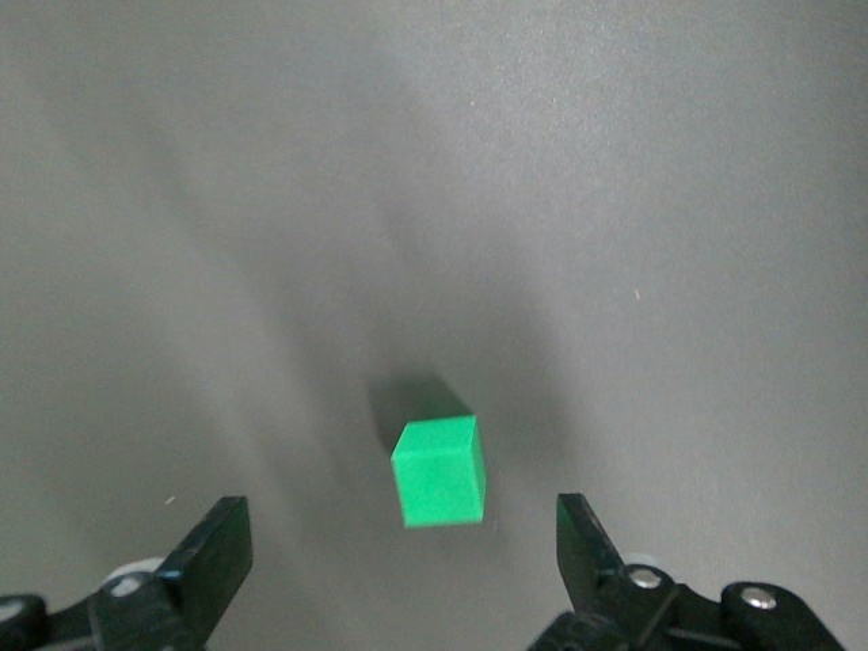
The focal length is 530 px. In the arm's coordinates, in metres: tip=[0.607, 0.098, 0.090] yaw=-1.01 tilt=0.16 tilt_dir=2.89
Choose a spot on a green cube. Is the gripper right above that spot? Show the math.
Green cube: at (438, 467)
Going straight down, the gripper lands at: (429, 451)
Error right in the image ≈ 0.003 m
Error up in the image ≈ -0.006 m
Image right, in the arm's axes = (cos(yaw), sin(yaw)) = (cos(-1.01), sin(-1.01)) = (0.532, -0.847)
Image up, in the arm's axes = (-sin(yaw), cos(yaw)) = (0.847, 0.532)
Move = error right * image right + error up * image up = 0.003 * (0.532, -0.847) + (-0.006) * (0.847, 0.532) = (-0.003, -0.006) m
New position = tip + move = (0.607, 0.098) + (-0.003, -0.006) = (0.604, 0.092) m
Distance to move = sqrt((-0.003)^2 + (-0.006)^2) = 0.007 m
Lined up (within 0.02 m)? 0.007 < 0.02, so yes
